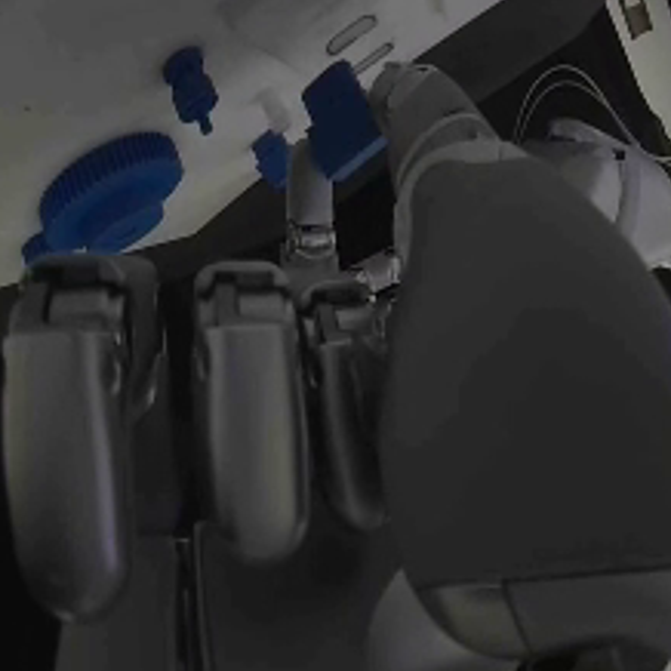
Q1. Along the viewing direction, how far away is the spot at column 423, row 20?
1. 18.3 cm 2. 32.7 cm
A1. 1

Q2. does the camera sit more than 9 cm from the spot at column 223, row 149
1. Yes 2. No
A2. 1

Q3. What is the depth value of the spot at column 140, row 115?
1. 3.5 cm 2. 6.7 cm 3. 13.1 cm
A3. 3

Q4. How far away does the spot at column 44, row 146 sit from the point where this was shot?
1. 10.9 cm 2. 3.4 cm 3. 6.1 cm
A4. 1

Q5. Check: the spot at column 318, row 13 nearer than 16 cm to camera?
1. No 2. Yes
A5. 2

